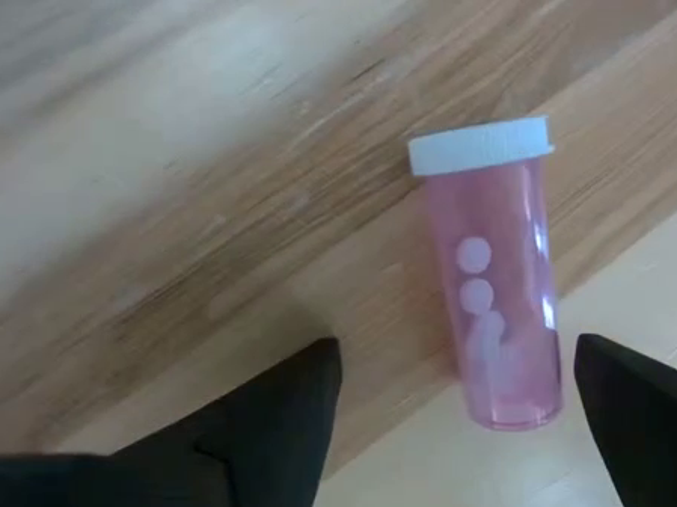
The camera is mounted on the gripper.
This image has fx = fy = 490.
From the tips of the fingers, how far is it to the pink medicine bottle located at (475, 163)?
44 mm
